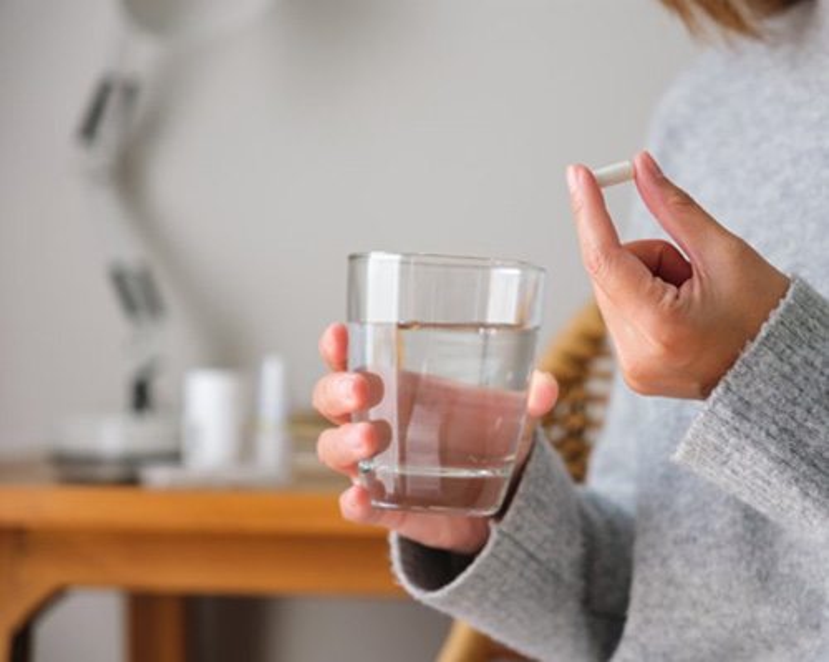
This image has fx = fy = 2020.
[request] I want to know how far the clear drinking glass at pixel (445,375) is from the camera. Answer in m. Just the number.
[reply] 0.784
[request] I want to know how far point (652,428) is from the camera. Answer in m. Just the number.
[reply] 0.995
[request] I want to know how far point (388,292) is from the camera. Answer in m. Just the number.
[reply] 0.780
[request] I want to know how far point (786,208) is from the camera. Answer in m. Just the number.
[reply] 0.942
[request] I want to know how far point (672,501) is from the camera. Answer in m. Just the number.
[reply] 0.964
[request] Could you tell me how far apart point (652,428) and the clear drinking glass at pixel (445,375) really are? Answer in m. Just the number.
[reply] 0.238
